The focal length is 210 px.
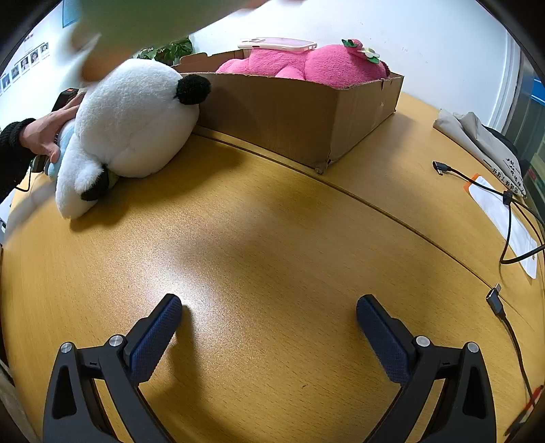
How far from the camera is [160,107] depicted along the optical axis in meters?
0.125

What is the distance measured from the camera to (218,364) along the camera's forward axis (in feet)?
0.304

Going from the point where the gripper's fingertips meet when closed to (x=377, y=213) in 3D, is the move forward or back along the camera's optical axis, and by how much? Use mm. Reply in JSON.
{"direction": "forward", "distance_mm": 25}

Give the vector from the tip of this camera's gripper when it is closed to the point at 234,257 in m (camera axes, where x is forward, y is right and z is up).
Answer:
(0.003, -0.023, 0.022)

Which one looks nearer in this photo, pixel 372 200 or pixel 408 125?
pixel 372 200

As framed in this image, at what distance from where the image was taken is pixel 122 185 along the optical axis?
0.599 feet

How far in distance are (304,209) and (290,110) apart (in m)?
0.082

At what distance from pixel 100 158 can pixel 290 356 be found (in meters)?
0.216

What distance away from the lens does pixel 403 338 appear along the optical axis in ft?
0.209

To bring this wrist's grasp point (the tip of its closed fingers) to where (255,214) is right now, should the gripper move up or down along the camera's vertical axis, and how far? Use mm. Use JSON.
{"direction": "up", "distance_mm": 51}

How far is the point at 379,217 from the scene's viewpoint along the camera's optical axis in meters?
0.151

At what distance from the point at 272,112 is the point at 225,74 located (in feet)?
0.211

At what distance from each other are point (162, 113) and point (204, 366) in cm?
17.9

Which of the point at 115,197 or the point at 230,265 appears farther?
the point at 115,197

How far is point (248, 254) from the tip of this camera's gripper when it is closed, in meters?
0.028

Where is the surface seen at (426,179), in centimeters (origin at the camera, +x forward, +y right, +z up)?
(18.8, 18.4, 6.5)

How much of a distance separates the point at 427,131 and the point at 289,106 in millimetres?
350

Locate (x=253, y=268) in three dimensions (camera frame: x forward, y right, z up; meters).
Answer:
(0.127, -0.010, -0.020)

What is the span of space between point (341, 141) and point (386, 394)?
199mm

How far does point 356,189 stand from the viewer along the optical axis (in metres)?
0.170

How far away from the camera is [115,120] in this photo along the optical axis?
113 millimetres

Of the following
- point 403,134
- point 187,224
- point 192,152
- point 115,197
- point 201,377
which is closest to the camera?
point 201,377

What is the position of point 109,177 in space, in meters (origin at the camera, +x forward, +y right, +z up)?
(0.156, -0.160, 0.057)

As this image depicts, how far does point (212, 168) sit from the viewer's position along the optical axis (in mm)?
190

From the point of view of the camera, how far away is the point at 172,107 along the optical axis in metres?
0.134

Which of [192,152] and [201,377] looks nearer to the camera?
[201,377]

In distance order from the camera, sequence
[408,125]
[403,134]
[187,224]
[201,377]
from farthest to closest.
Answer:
[408,125], [403,134], [187,224], [201,377]
